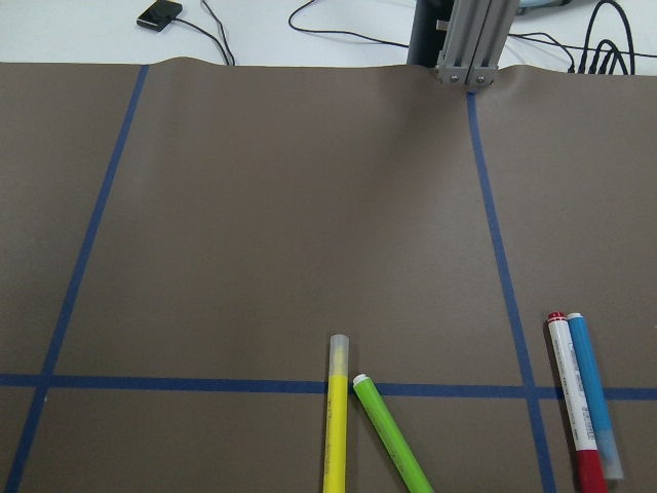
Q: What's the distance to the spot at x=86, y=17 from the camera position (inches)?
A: 32.8
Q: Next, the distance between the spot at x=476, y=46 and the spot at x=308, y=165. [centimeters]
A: 23.7
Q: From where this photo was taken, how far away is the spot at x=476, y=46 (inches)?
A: 21.3
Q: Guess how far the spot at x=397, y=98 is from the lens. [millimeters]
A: 571
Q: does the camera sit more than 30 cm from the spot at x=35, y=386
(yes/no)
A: yes
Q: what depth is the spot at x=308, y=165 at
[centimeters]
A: 51.7
